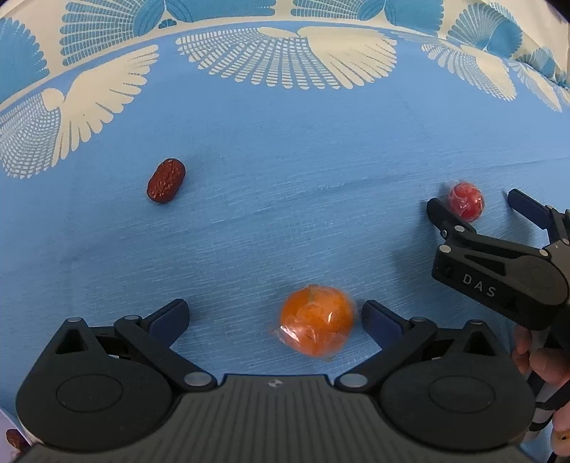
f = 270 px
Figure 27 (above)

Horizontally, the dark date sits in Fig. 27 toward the left.
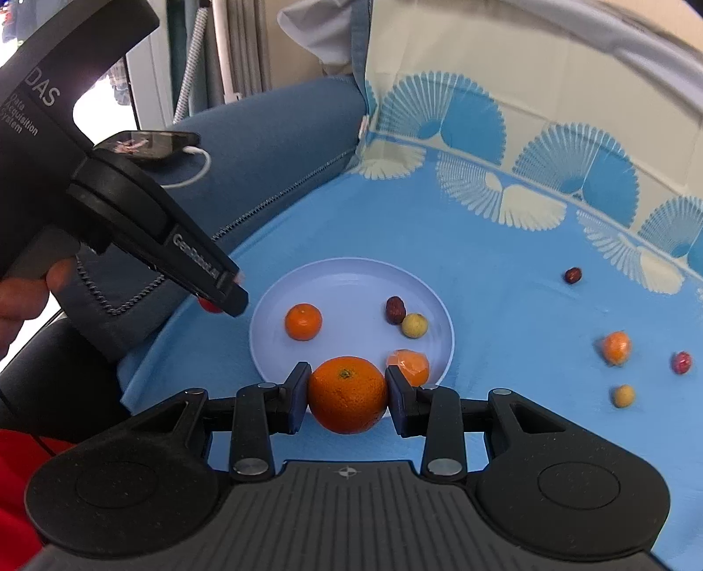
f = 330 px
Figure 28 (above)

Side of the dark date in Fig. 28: right.
